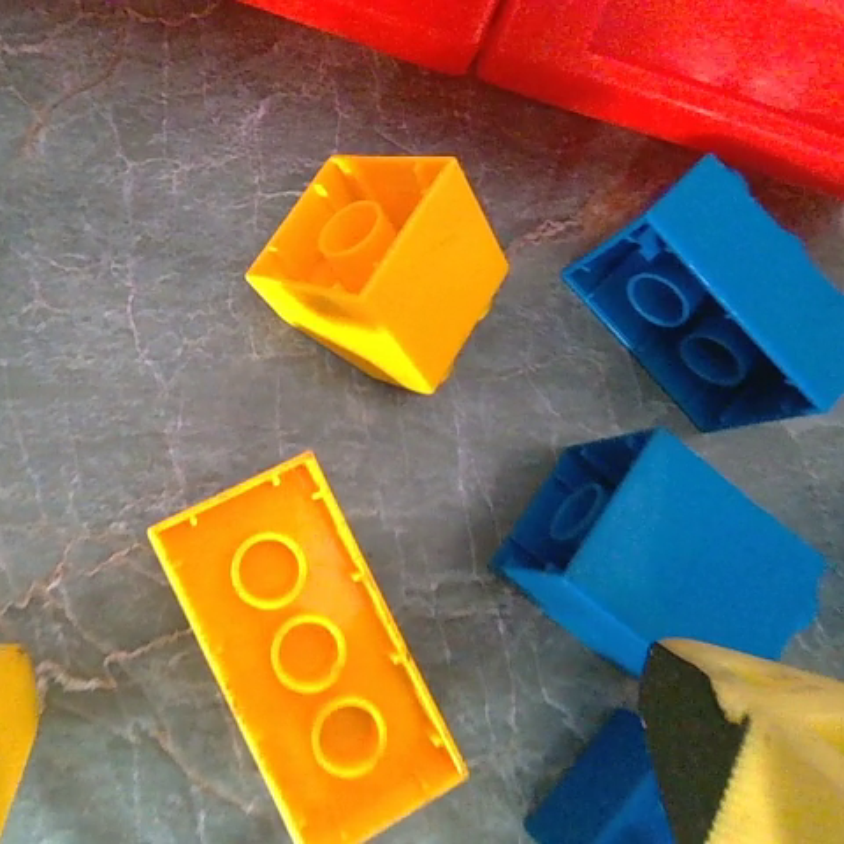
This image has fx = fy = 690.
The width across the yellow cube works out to 0.04 metres.
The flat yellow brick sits 0.12 metres from the camera.
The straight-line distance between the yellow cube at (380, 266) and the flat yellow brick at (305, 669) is 0.07 metres.
